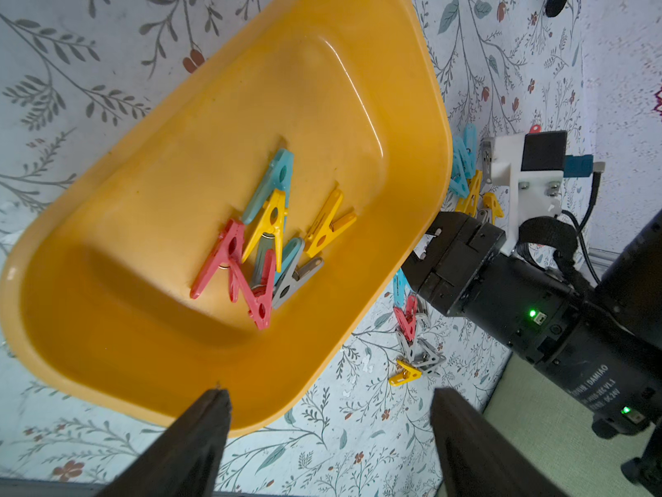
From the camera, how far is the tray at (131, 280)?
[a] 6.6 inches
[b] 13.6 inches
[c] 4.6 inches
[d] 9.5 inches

[a]

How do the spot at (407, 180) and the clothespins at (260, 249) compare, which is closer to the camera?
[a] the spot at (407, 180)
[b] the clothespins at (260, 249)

[b]

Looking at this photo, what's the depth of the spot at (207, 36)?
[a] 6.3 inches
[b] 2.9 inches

[a]

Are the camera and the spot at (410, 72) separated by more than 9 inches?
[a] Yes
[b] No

[b]

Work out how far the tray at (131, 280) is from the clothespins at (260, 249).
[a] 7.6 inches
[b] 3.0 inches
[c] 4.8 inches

[b]

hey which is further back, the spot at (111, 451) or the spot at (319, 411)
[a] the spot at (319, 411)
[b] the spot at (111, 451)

[a]

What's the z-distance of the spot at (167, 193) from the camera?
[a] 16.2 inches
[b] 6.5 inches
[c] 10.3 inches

[b]

